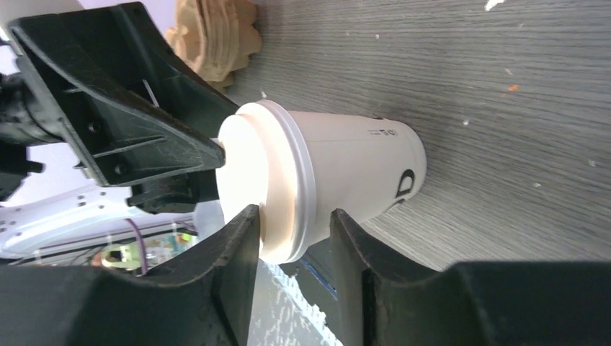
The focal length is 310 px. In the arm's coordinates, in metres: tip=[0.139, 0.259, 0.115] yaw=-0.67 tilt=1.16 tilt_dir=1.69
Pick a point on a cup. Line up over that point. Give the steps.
Cup: pixel (346, 169)
Where the gripper would land: (367, 201)
Gap right in the image ≈ 0.005 m, ignoring height (the point only appears left of the landing spot because of the viewpoint)
Gap up in the image ≈ 0.021 m
Image right, in the arm's axes = (cos(yaw), sin(yaw)) = (cos(-0.67), sin(-0.67)) = (0.784, -0.621)
Image up, in the arm's axes = (-sin(yaw), cos(yaw)) = (0.621, 0.784)
Move = gap right · image right + gap up · image up = 0.005 · (0.784, -0.621) + 0.021 · (0.621, 0.784) = (0.017, 0.013) m
New position = tip + move = (0.139, 0.259) + (0.017, 0.013) = (0.156, 0.272) m
Length of the move = √(0.017² + 0.013²) = 0.021 m
Lined up already (within 0.02 m)? 0.021 ≥ 0.02, so no
